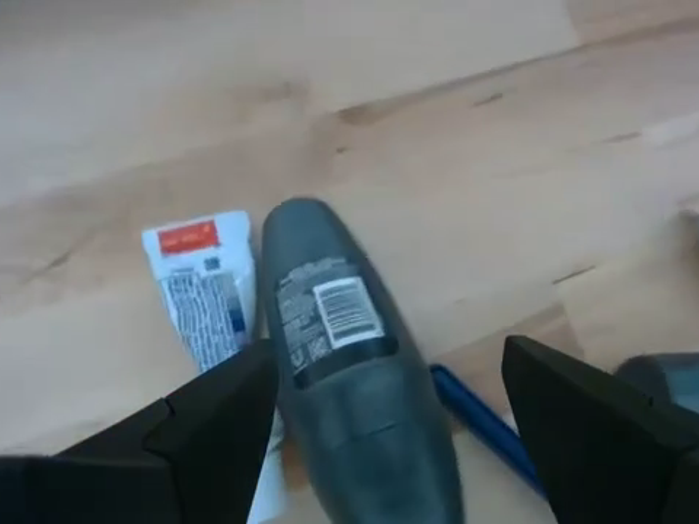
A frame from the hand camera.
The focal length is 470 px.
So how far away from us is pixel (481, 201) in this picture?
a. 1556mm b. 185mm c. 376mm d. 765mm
b. 185mm

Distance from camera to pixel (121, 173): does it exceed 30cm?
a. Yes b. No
b. No

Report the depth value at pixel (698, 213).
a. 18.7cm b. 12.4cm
a. 18.7cm

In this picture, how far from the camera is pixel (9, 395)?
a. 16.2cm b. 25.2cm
a. 16.2cm

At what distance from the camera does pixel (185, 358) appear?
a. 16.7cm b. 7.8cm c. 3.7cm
a. 16.7cm

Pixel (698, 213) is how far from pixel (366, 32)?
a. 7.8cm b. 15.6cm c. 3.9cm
b. 15.6cm

